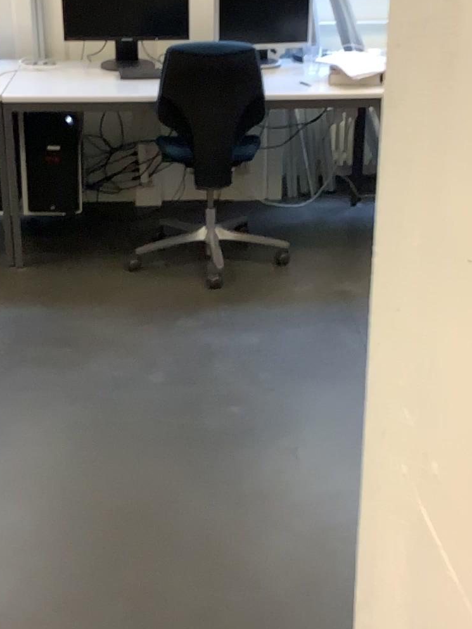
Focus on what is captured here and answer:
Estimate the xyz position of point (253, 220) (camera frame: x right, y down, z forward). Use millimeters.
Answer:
(79, -438, 4712)

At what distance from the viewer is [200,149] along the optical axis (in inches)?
156

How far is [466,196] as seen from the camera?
1.08 meters

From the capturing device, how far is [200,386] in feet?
10.8

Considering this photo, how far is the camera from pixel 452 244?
3.73 ft

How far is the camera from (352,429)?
3051 mm

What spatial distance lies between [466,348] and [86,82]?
11.1 ft

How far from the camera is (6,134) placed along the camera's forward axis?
4.28 m

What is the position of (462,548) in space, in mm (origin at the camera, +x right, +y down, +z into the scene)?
(248, 256, 1139)

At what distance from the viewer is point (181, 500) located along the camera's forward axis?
2700 millimetres

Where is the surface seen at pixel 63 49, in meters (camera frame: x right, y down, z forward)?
(-0.80, -1.22, 4.64)

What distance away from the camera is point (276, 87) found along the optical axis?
13.7 feet

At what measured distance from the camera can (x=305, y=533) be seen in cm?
258
